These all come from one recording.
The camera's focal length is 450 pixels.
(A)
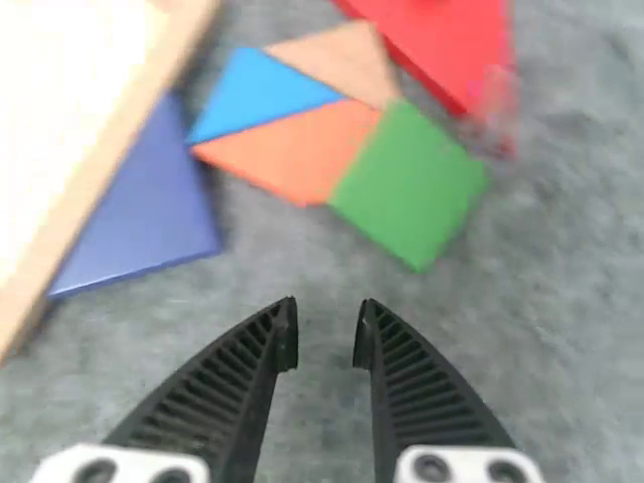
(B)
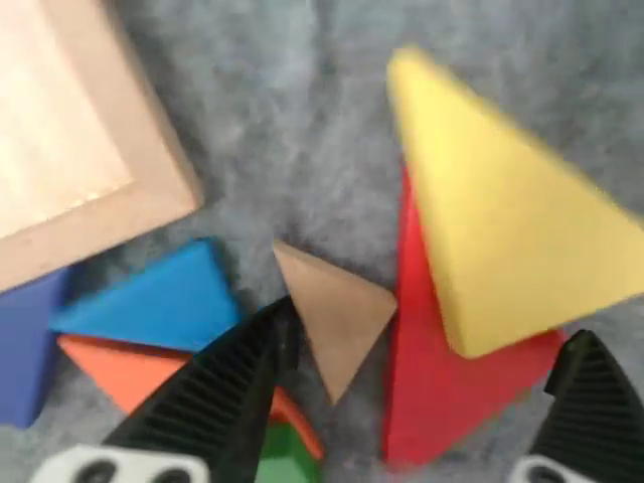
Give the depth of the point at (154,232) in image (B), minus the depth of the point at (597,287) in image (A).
-37mm
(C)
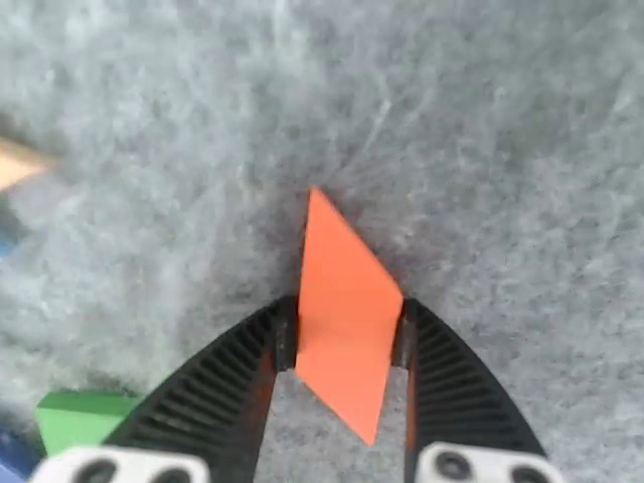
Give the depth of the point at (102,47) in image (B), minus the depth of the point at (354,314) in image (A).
-51mm
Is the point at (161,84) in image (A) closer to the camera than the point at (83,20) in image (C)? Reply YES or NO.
NO
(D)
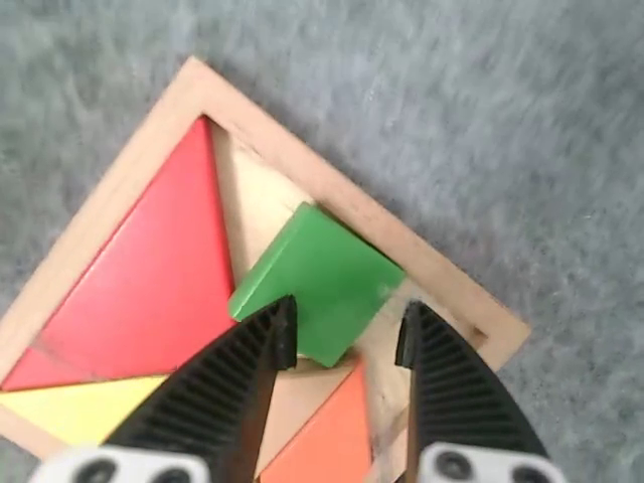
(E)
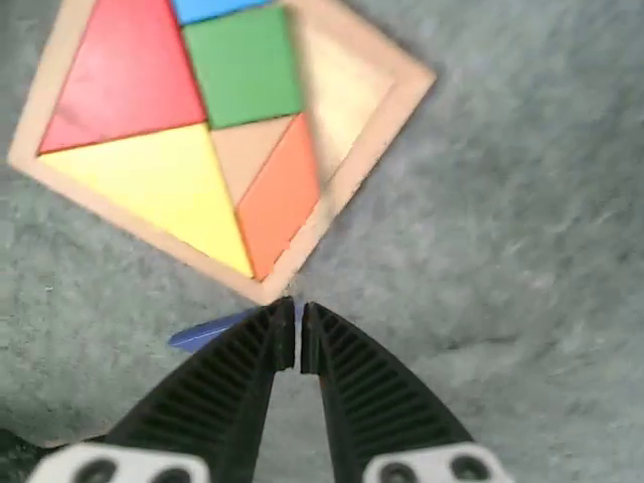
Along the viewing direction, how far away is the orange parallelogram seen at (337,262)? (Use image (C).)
110mm
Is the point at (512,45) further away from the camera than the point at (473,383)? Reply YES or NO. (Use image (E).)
NO
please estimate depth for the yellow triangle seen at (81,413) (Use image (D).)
133mm
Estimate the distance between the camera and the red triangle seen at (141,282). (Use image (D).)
126mm
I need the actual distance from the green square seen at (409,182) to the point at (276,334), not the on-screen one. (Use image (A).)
55mm
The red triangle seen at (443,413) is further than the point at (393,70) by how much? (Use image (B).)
31mm
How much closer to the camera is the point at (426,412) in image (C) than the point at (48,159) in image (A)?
37mm
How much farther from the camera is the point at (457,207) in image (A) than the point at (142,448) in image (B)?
54mm
